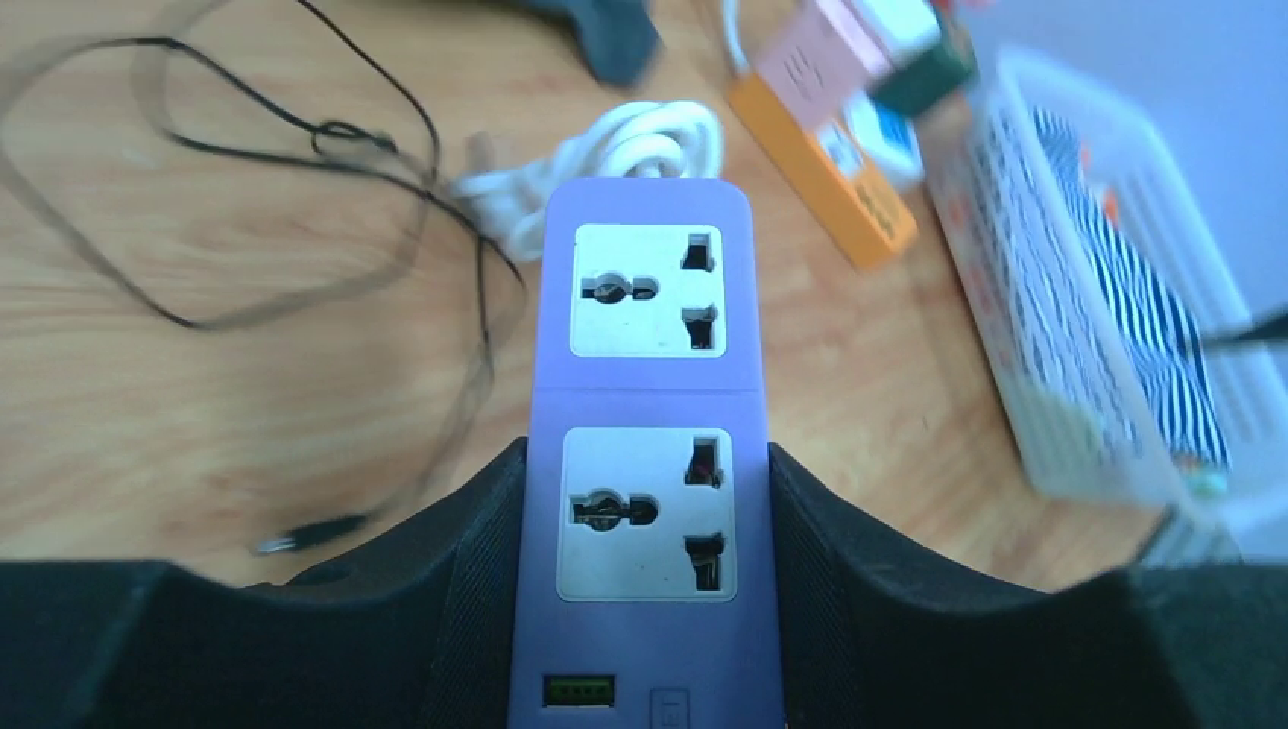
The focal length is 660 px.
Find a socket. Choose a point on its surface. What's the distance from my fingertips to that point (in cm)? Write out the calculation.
Where the fingertips would meet: pixel (652, 453), depth: about 14.9 cm
Socket: pixel (646, 266), depth: about 14.5 cm
Forward = object depth - fingertip depth = 14.5 - 14.9 = -0.4 cm
Right of the fingertips: about -0.1 cm
Down from the fingertips: about -4.2 cm
Straight-line distance = sqrt(forward^2 + right^2 + down^2) = sqrt((-0.4)^2 + (-0.1)^2 + (-4.2)^2) = 4.2 cm
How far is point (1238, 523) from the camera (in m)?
0.395
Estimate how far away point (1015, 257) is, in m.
0.460
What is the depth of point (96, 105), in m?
0.245
